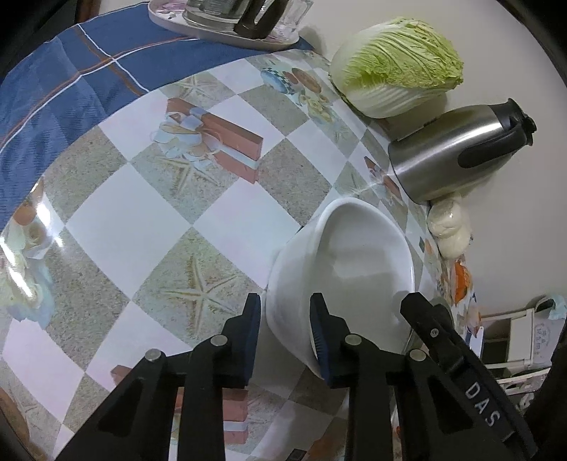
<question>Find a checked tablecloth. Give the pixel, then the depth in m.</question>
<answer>x=149, y=227, 0.116 meters</answer>
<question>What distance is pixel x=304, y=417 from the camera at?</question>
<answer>0.141 meters</answer>
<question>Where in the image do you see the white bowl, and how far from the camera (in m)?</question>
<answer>x=340, y=270, 0.177 meters</answer>
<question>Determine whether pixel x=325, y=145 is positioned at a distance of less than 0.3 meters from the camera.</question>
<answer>yes</answer>
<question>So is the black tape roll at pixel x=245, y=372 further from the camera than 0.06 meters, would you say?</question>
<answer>can't see any black tape roll</answer>
